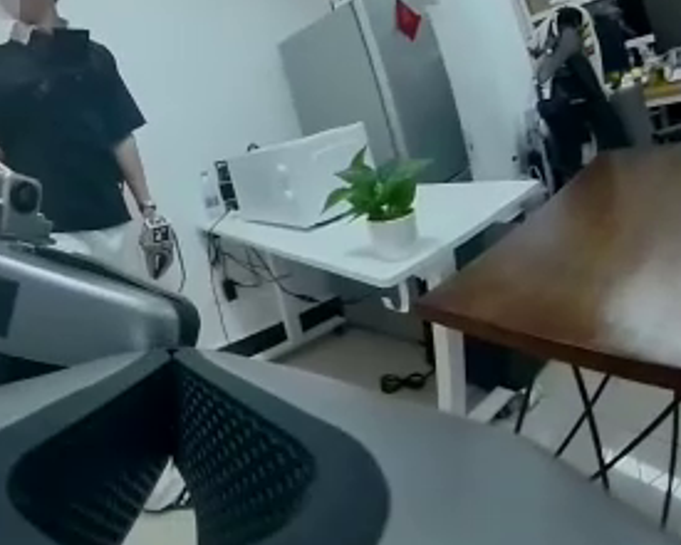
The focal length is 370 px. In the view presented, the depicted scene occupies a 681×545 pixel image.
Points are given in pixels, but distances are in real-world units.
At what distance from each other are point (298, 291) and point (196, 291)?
0.516m

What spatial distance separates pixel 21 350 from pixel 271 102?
1863 mm

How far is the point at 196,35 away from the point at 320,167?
105.8 centimetres

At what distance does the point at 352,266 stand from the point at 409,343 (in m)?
1.171

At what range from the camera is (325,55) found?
1.481m

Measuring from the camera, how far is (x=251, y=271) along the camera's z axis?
6.038 feet

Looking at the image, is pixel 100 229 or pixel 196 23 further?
pixel 196 23

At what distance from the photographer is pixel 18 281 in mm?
96

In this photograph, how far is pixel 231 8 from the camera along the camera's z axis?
152.6cm

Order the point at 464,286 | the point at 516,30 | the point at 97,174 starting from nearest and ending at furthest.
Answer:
the point at 464,286, the point at 97,174, the point at 516,30

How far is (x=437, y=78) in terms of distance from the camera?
1.610 metres

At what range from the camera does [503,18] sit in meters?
2.828

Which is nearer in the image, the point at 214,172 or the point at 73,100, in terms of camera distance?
the point at 73,100

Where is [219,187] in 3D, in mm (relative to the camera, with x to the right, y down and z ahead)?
(-544, -386, 1656)

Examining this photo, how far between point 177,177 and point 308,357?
1068mm

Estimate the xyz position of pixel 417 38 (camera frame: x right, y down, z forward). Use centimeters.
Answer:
(39.6, -95.7, 149.8)

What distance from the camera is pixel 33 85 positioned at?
0.647 m

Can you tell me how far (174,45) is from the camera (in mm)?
1399

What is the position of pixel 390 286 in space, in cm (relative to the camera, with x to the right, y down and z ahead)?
(8.9, 2.5, 72.7)

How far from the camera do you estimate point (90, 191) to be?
840 millimetres

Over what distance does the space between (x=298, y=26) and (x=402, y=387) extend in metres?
1.793

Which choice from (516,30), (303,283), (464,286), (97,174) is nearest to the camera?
(464,286)

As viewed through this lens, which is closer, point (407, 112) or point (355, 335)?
point (407, 112)
